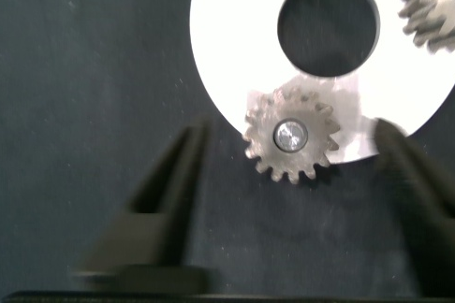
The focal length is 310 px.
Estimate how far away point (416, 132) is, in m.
0.16
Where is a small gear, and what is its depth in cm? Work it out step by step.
Position in the image: (293, 126)
Endpoints: (248, 129), (334, 141)
Apparent size = √((334 - 248)² + (141 - 129)²) = 87 px
Physical size ≈ 3.5 cm
Distance from the camera = focal length × physical size / apparent size = 310 × 3.5 / 87 = 12.5 cm
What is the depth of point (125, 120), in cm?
16.7
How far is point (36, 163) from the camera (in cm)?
17.4
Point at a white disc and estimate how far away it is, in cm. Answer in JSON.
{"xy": [397, 88], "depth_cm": 15.0}
